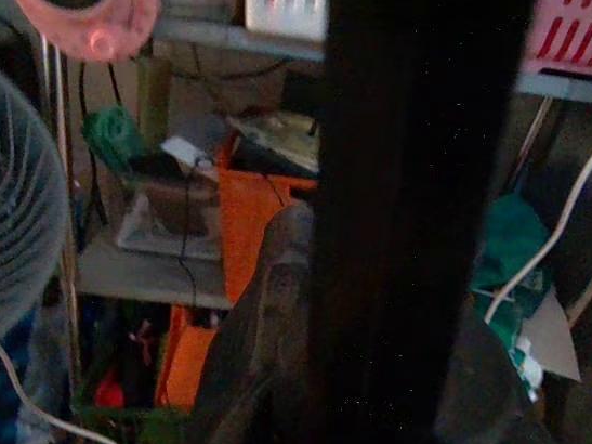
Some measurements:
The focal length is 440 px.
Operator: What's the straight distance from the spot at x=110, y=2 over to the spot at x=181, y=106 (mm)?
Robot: About 403 millimeters.
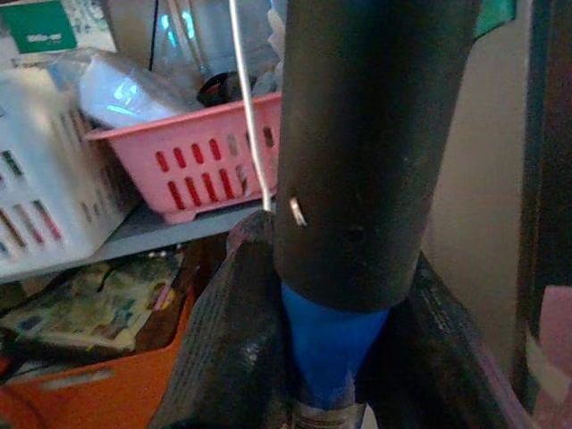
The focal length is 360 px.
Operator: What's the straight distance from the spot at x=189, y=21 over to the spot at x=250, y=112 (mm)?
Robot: About 434 millimeters.
